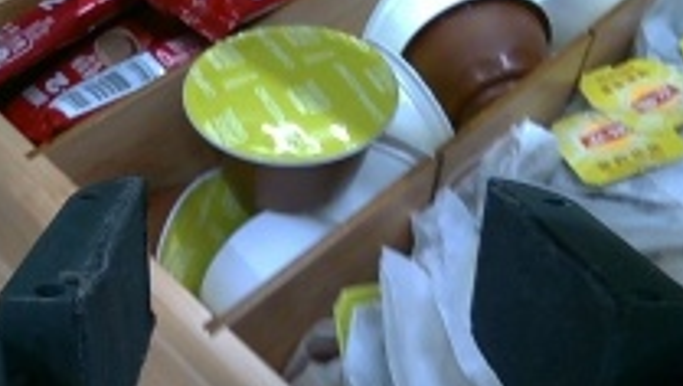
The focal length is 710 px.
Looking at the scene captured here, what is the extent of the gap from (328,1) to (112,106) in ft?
0.262

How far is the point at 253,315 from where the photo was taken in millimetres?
147

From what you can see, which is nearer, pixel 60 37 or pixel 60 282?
pixel 60 282

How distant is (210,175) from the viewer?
0.189 metres

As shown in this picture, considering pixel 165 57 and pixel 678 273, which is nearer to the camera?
pixel 678 273

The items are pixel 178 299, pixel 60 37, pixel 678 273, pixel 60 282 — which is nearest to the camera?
pixel 60 282

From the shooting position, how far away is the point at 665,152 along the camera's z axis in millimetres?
198

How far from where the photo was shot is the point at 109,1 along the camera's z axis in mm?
217

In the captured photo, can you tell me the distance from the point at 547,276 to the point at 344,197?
101 millimetres

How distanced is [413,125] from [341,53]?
31 millimetres

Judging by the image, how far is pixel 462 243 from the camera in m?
0.163

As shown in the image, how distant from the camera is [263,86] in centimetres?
17.6

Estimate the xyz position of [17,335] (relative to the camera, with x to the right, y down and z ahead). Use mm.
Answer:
(-33, 15, 69)

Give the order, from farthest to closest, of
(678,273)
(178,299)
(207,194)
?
(207,194), (678,273), (178,299)

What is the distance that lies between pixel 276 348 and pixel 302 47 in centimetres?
7.9

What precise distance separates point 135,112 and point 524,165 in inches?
4.10

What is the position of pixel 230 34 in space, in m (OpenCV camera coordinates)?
(-0.032, -0.045, 0.200)

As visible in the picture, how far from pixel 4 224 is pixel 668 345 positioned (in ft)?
0.590

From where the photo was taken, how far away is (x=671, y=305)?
0.071 metres

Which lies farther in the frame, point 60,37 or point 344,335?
point 60,37

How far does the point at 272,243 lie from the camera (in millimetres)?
176

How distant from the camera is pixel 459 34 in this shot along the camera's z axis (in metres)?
0.223

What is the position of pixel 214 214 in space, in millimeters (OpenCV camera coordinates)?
(-35, 6, 190)
